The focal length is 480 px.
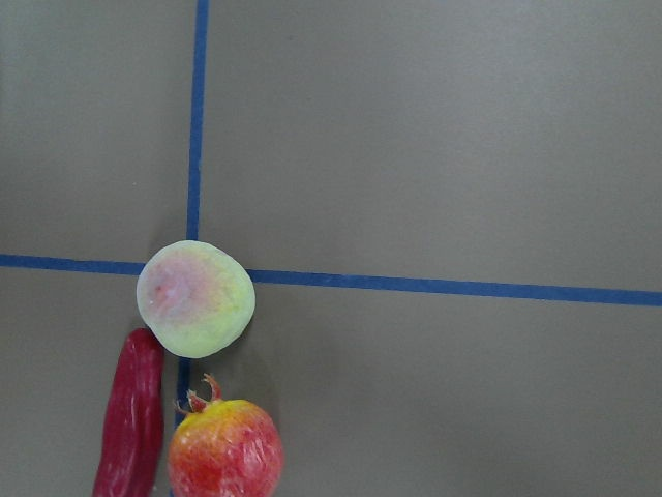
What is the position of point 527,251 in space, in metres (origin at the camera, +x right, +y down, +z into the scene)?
(0.135, 0.003, 0.329)

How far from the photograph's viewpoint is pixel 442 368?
13.02 inches

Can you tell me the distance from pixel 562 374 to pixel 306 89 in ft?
0.883

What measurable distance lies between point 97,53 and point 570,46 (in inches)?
13.94

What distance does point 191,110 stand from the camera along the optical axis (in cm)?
36.2

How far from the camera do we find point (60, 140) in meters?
0.373

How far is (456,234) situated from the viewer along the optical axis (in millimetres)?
335

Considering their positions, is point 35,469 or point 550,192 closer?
point 550,192

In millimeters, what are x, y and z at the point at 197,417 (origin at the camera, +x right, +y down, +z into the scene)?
(-84, 107, 299)

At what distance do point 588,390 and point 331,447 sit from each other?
178mm

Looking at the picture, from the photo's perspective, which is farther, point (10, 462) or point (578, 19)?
point (10, 462)

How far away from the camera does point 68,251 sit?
0.366m

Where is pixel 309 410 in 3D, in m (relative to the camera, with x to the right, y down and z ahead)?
(-0.015, 0.116, 0.338)

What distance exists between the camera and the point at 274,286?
1.137 ft

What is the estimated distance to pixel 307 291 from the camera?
0.344 m

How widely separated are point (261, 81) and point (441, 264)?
0.622ft

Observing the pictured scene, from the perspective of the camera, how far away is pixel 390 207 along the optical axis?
1.120ft

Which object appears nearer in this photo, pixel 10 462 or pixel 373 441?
pixel 373 441

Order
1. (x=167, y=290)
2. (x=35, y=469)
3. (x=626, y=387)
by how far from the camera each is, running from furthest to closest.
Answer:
1. (x=35, y=469)
2. (x=626, y=387)
3. (x=167, y=290)

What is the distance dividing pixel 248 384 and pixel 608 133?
30.8cm

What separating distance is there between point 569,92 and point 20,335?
444mm

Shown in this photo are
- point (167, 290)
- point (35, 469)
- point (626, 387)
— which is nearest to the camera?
point (167, 290)

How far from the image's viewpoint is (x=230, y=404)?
310 mm
